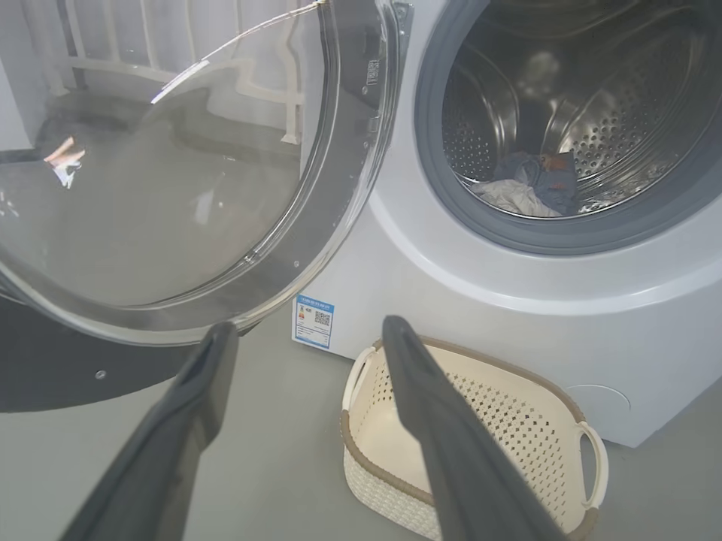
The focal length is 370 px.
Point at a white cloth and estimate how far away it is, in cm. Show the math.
Location: (509, 194)
Opposite edges: (477, 184), (551, 208)
Size in pixels = √((551 - 477)² + (208 - 184)²) = 78 px
Real size ≈ 11.5 cm
Depth = focal length × real size / size in pixels = 370 × 11.5 / 78 = 54.6 cm
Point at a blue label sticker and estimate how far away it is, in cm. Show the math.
Location: (311, 310)
Opposite edges: (294, 318), (332, 324)
Size in pixels = √((332 - 294)² + (324 - 318)²) = 38 px
Real size ≈ 6.5 cm
Depth = focal length × real size / size in pixels = 370 × 6.5 / 38 = 63.3 cm
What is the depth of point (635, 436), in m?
0.521
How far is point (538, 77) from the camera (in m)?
0.616
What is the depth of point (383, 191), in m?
0.458
